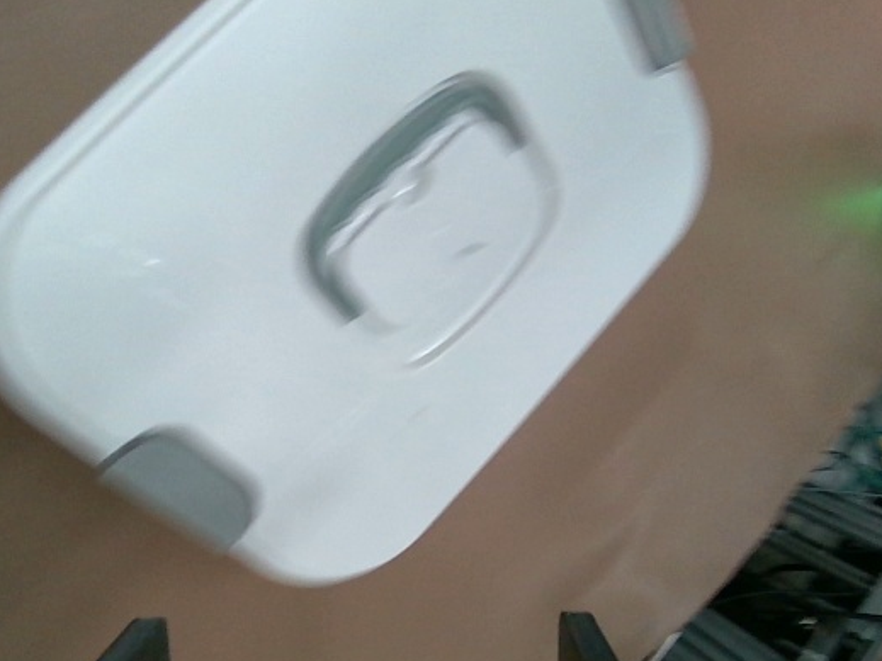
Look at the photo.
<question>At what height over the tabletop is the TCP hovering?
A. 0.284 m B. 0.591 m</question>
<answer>A</answer>
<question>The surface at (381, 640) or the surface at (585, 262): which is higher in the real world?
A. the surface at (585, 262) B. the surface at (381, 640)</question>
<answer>A</answer>
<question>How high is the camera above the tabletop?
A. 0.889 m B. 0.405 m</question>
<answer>B</answer>
